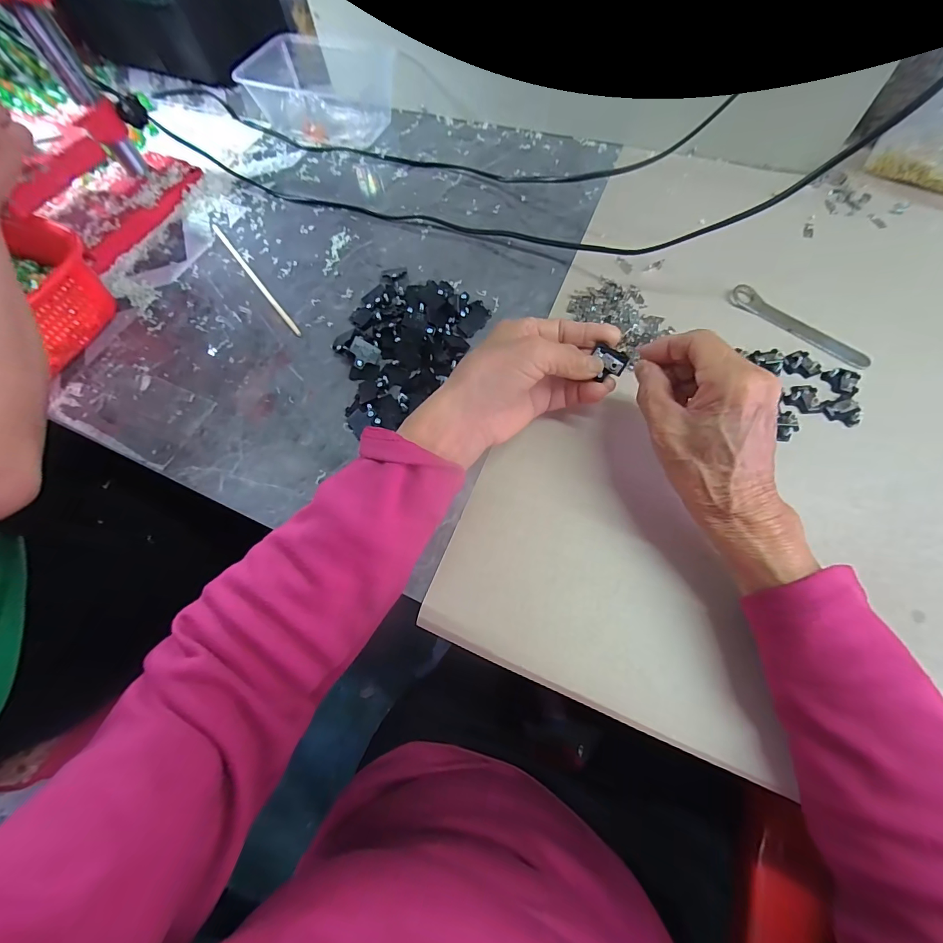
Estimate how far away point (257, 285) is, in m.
0.396
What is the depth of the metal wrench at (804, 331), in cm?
33.7
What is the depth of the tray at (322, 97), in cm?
48.7
